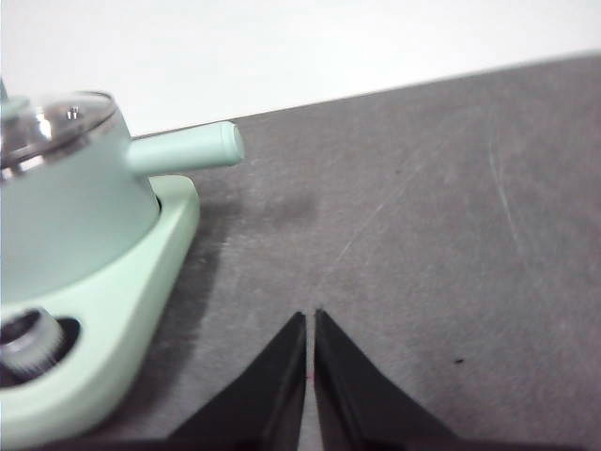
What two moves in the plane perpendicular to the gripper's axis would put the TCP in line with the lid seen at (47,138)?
Left by 16.1 cm and up by 2.6 cm.
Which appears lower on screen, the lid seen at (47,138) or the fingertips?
The fingertips.
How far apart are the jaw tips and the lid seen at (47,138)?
Roughly 22.9 cm.
